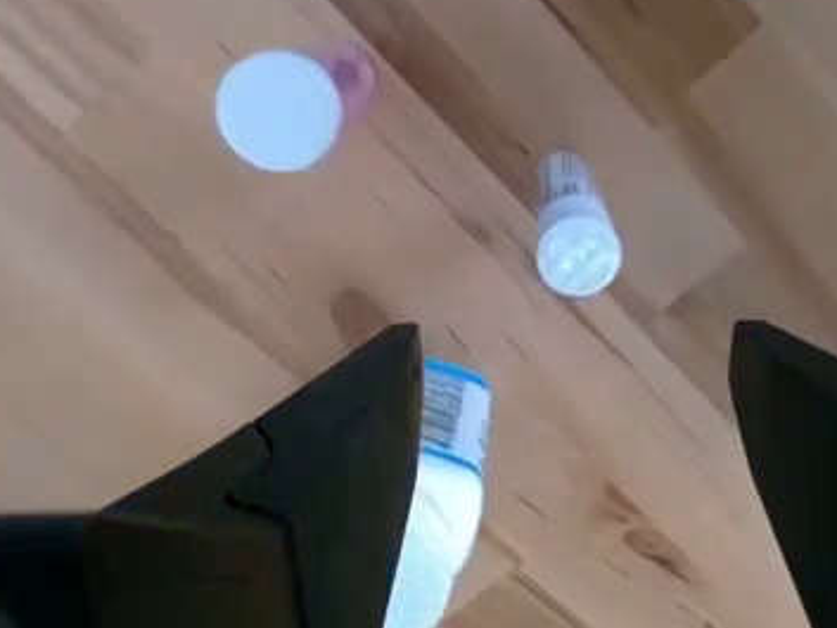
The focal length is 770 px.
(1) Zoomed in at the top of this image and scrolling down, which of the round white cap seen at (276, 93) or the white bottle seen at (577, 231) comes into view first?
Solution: the round white cap
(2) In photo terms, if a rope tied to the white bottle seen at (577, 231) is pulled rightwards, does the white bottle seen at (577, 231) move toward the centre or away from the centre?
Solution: away from the centre
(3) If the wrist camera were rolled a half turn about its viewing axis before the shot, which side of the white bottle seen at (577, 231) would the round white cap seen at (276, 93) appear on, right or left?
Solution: right
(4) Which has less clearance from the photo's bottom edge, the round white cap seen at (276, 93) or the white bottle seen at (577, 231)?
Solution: the white bottle
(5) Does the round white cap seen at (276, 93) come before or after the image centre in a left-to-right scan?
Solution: before
